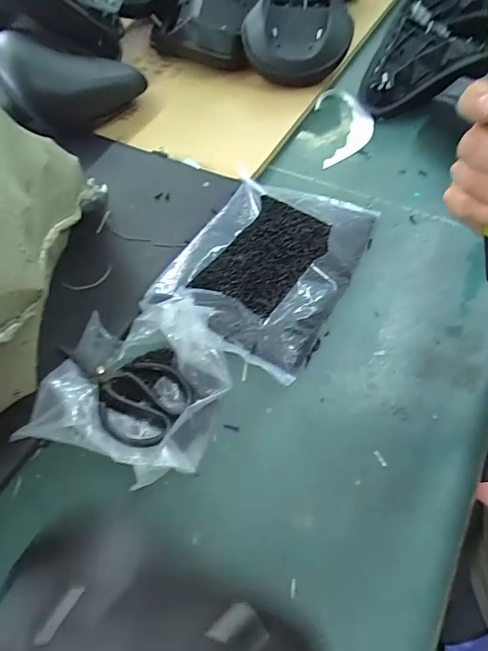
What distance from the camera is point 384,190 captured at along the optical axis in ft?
2.241

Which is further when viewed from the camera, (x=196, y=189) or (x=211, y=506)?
(x=196, y=189)

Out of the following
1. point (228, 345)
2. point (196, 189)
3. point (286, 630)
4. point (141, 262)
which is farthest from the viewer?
point (196, 189)

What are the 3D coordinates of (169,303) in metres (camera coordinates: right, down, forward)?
(-0.089, -0.026, 0.525)

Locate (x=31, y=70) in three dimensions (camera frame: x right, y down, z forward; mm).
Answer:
(-333, -400, 684)

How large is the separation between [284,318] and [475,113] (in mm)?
321

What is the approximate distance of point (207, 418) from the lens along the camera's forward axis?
1.614 feet

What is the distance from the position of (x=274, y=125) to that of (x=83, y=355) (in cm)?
70.0

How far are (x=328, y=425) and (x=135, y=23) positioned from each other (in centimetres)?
96.0

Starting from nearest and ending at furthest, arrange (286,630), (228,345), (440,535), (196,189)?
(286,630), (440,535), (228,345), (196,189)

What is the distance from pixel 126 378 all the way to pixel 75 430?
78 mm

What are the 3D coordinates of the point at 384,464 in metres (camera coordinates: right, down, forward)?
(0.148, 0.147, 0.460)

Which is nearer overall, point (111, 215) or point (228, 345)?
point (228, 345)

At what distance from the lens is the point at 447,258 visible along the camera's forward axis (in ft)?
1.993

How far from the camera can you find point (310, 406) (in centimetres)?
49.9

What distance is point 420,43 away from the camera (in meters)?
0.766

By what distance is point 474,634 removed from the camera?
0.462 metres

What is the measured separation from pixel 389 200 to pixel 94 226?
1.473ft

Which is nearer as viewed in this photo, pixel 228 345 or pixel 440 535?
pixel 440 535

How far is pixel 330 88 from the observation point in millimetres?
837

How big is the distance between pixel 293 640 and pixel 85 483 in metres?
0.254

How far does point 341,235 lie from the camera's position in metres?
0.605

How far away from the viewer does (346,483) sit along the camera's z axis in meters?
0.452
